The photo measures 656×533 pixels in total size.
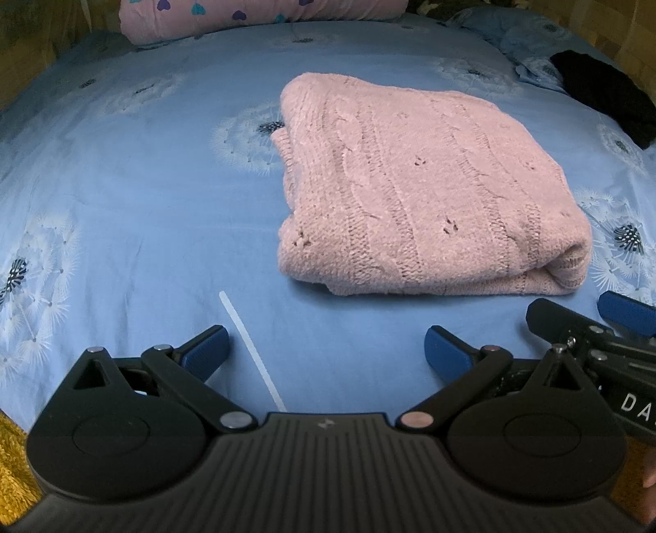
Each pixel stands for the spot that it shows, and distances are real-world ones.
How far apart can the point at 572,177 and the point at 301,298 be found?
1.079ft

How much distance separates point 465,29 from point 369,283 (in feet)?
3.39

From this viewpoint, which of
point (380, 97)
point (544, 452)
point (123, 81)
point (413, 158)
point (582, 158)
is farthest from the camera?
point (123, 81)

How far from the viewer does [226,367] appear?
0.485 feet

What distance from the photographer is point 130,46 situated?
2.396ft

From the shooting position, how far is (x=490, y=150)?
17.5 cm

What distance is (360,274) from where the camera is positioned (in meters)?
0.14

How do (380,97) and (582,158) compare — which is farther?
(582,158)

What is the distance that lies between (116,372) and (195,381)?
26mm

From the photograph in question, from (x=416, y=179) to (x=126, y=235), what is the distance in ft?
0.71

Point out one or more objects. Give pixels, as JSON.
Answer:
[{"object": "pink cable-knit sweater", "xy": [414, 197]}]

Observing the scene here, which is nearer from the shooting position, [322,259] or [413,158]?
[322,259]

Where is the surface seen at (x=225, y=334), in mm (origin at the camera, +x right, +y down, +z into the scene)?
(-51, 38, 141)

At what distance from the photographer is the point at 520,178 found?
15.9 centimetres

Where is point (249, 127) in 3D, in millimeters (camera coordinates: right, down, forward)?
(-85, -138, 298)

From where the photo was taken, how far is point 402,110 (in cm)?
19.9

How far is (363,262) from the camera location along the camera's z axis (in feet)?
0.46

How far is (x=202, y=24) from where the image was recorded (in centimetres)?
62.3
